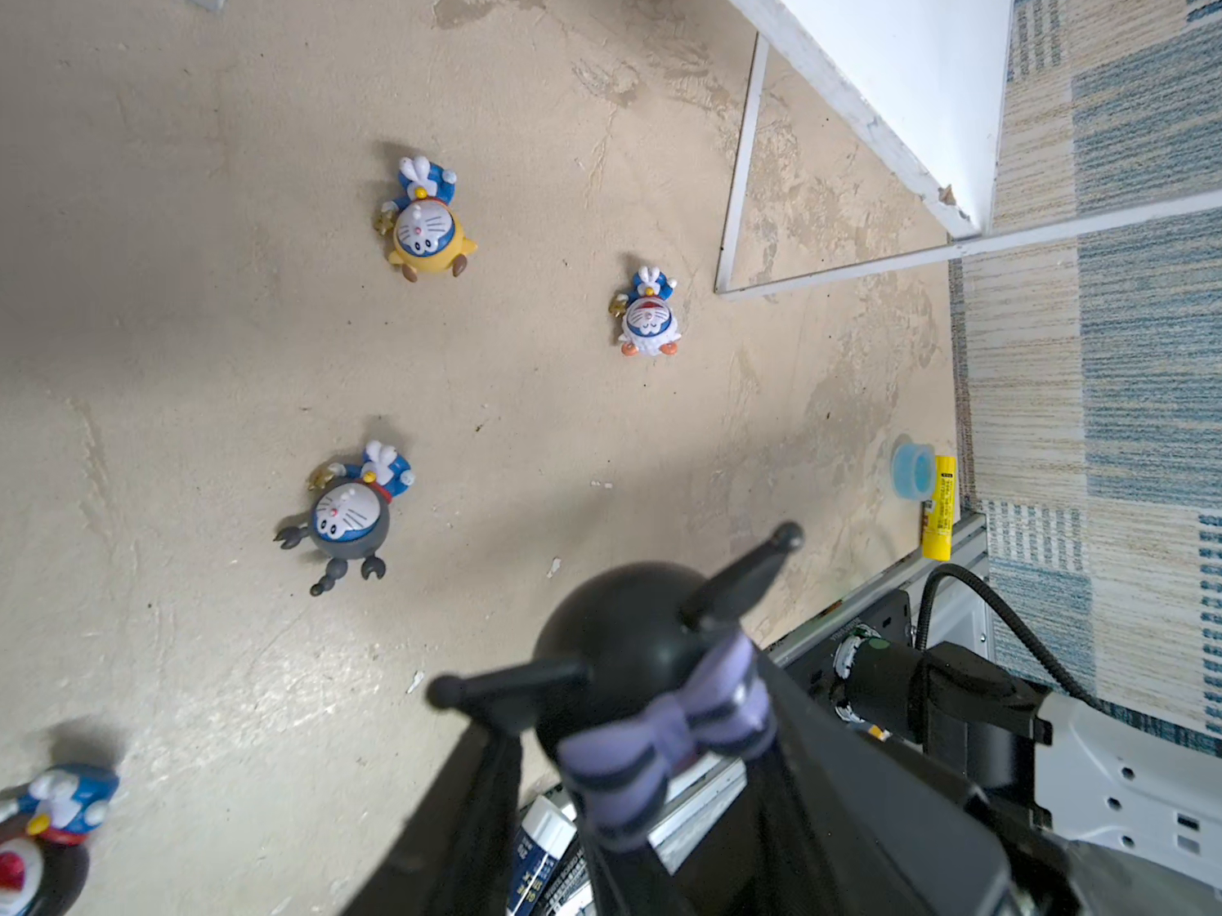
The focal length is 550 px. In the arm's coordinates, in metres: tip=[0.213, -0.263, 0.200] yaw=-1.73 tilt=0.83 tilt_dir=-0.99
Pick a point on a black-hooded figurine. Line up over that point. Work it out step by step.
Black-hooded figurine: at (622, 659)
Spot straight below the gripper: (387, 568)
Offset right in the picture ≈ -0.012 m, after correcting for the viewing angle (in raw pixels, the point is right of the landing spot)
Offset up in the picture ≈ 0.015 m, after correcting for the viewing angle (in raw pixels, the point is below the landing spot)
Picture right, in the arm's axes = (cos(yaw), sin(yaw)) = (cos(-1.73), sin(-1.73)) = (-0.159, -0.987)
Picture up, in the arm's axes = (-sin(yaw), cos(yaw)) = (0.987, -0.159)
Move = offset right × picture right + offset up × picture up = -0.012 × (-0.159, -0.987) + 0.015 × (0.987, -0.159) = (0.017, 0.009) m
Target = tip + move = (0.213, -0.263) + (0.017, 0.009) = (0.230, -0.254) m
Length of the move = √(0.017² + 0.009²) = 0.019 m
Lined up already (within 0.02 m)? 0.019 < 0.02, so yes
